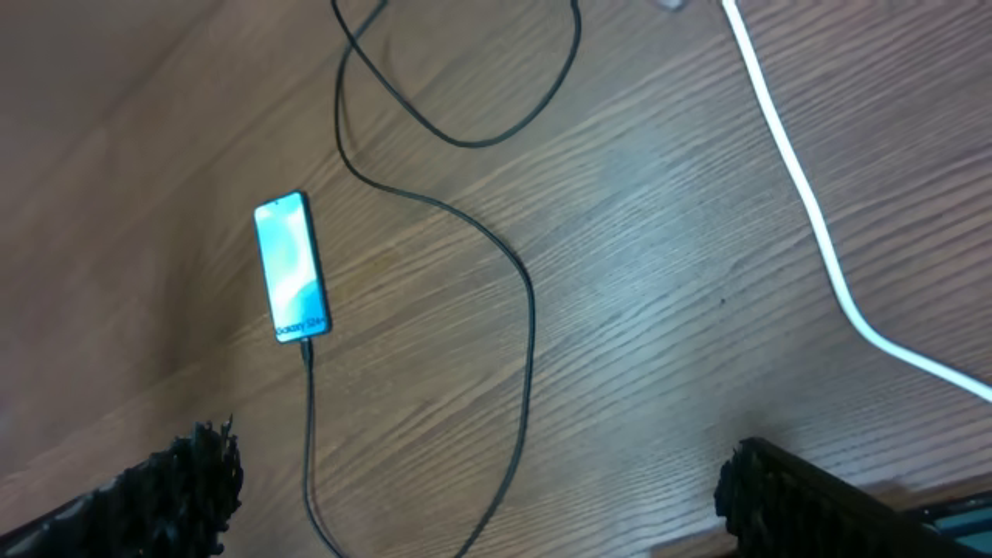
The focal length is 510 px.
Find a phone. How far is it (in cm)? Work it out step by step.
Location: (284, 227)
Endpoints: (277, 198), (305, 336)
Size in the image = √((305 − 277)² + (336 − 198)²) = 141 px
True size ≈ 15.6 cm
Distance from the camera = focal length × true size ÷ size in the image = 510 × 15.6 ÷ 141 = 56.4 cm
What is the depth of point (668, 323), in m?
0.403
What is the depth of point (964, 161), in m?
0.329
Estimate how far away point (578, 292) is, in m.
0.432
